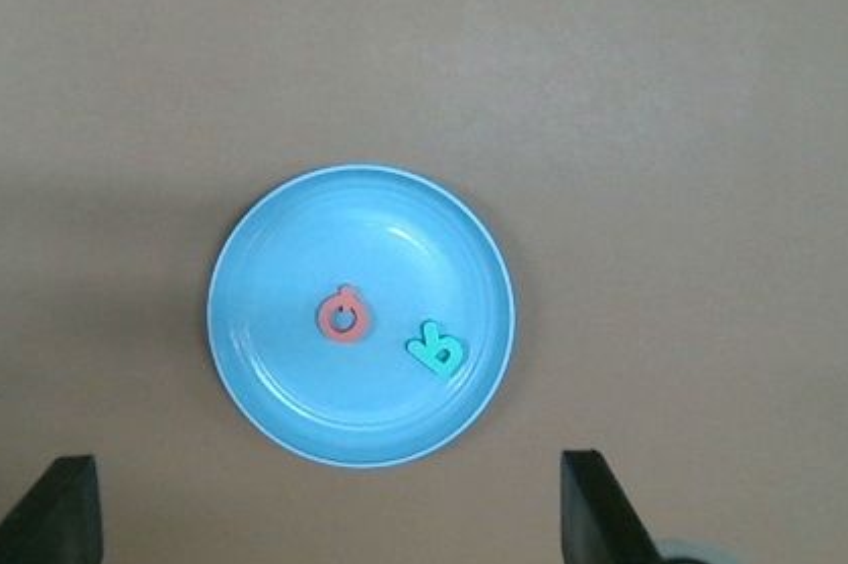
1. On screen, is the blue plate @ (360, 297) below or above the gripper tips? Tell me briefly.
The blue plate @ (360, 297) appears above the gripper tips in the camera image.
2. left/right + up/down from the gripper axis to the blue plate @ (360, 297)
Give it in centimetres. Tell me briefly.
Move 0.1 cm left and 6.0 cm down.
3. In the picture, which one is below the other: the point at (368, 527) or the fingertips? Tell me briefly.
The point at (368, 527) appears below the fingertips in the picture.
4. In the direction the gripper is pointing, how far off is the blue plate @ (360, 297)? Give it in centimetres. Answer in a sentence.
The remaining forward travel before the fingers are even with the blue plate @ (360, 297) is 35.2 cm.
